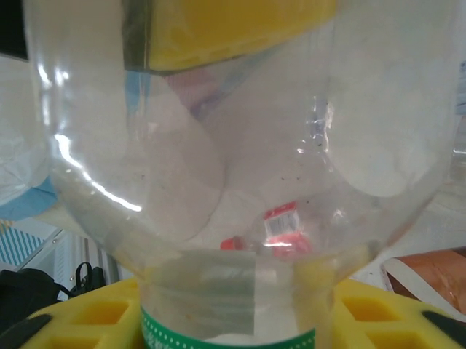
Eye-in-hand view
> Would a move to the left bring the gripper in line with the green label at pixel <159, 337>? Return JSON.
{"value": true}
